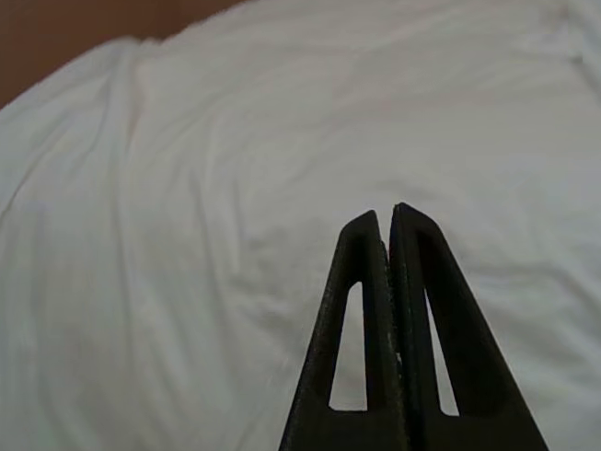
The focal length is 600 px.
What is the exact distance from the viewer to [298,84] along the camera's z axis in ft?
2.465

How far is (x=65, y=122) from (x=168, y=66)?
0.622ft

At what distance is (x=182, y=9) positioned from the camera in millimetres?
2917

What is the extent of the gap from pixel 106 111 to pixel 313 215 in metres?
0.290

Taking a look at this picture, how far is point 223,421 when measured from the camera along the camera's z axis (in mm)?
546

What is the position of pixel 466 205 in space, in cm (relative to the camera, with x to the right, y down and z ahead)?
(14.0, -1.7, 50.0)

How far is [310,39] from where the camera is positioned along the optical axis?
94.5 cm

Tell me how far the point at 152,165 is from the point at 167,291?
13.1 cm

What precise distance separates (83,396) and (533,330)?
433mm

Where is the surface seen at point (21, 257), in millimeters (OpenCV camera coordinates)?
(-284, 33, 624)

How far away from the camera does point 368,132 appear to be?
1.973 ft

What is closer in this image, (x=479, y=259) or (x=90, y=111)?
(x=479, y=259)

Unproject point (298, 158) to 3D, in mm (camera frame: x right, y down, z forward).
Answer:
(-1, -64, 587)

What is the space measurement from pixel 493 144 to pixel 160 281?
0.334 m

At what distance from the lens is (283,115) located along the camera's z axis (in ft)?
2.183

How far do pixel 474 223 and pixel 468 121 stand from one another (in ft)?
0.488

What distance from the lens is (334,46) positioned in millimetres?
900

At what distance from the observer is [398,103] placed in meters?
0.659

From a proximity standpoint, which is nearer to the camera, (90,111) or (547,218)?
(547,218)

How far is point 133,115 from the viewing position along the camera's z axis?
26.62 inches
